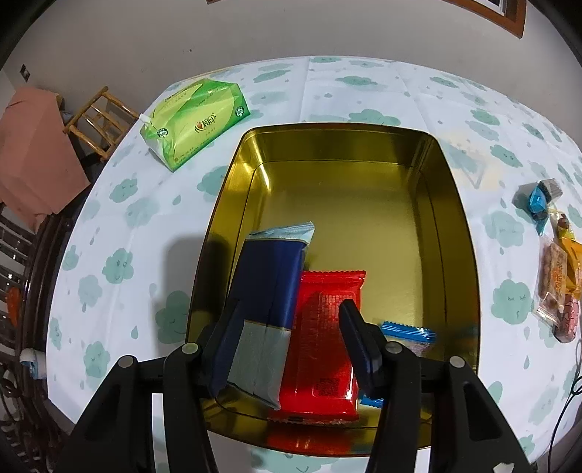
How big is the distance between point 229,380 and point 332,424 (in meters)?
0.078

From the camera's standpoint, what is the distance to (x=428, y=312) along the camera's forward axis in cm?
14.6

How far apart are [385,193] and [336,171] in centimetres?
5.2

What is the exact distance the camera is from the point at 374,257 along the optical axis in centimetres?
17.4

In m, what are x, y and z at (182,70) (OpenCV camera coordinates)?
(-0.598, -0.929, 0.911)

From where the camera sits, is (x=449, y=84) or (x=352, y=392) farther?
(x=449, y=84)

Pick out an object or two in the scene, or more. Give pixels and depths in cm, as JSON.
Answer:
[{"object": "gold tin", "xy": [462, 254], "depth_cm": 12.4}, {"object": "red packet", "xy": [325, 350], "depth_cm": 13.4}, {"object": "blue packet", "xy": [268, 291], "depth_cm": 14.5}]

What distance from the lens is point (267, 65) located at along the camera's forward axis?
378mm

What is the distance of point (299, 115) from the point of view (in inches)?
10.60

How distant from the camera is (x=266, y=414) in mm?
126

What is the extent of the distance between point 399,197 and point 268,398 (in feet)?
0.640

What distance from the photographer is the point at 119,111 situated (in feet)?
3.453

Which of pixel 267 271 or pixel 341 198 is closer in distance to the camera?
pixel 267 271

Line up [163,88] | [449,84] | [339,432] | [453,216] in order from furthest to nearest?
[163,88] > [449,84] > [453,216] > [339,432]

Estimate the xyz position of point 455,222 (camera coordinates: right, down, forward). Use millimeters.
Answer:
(120, -11, 135)

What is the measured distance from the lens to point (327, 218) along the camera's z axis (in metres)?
0.196

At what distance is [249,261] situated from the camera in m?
0.160

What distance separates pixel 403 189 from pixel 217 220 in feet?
0.551
